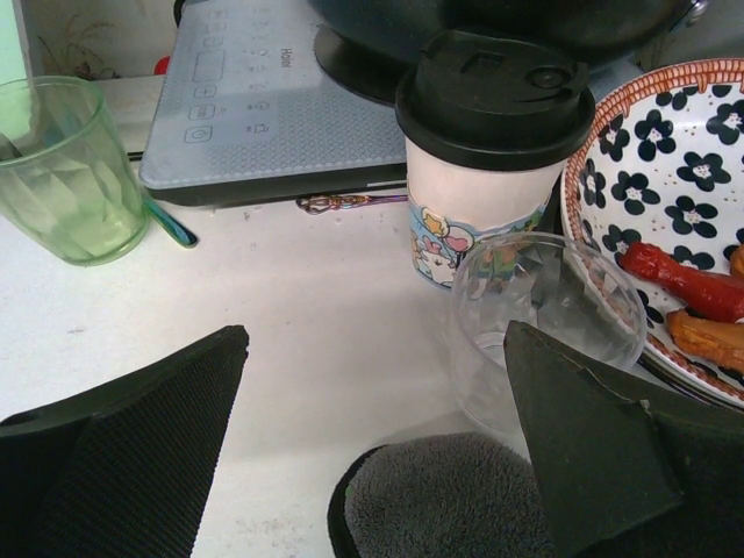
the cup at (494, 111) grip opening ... 8.2cm.
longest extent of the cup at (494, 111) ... 12.2cm.
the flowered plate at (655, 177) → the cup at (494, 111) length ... 15.1cm.
